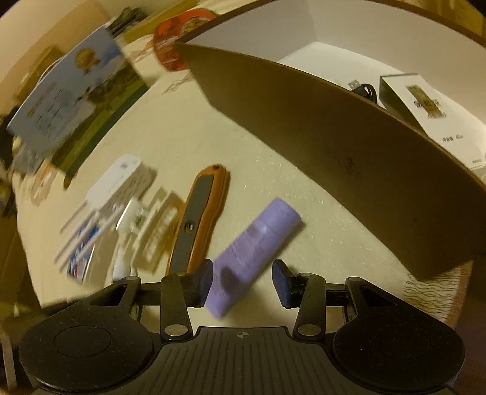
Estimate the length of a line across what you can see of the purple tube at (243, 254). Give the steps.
Actual size ≈ 3.4 cm
Edges: (231, 244), (262, 270)
Size in pixels = √((262 − 231)² + (270 − 244)²) = 40 px
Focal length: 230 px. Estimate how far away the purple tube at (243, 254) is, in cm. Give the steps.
Distance = focal length × actual size / size in pixels = 230 × 3.4 / 40 = 19.6 cm
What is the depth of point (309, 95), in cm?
11.2
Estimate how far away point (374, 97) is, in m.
0.20
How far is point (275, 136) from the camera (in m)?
0.21
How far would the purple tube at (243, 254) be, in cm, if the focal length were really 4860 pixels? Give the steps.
Distance = focal length × actual size / size in pixels = 4860 × 3.4 / 40 = 413.1 cm
